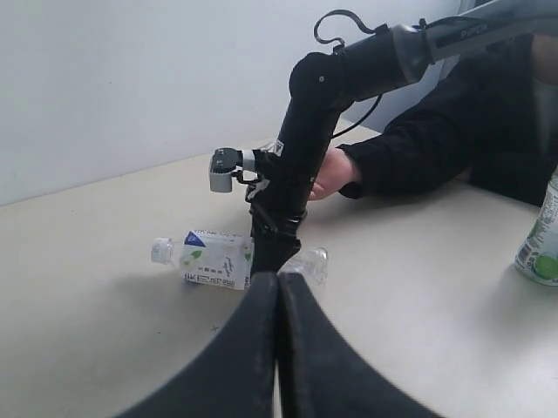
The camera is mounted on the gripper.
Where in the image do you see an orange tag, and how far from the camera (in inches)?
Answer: This photo doesn't show any orange tag.
Depth to the bottle at (214, 259), please. (in inches)
Answer: Around 19.5 in.
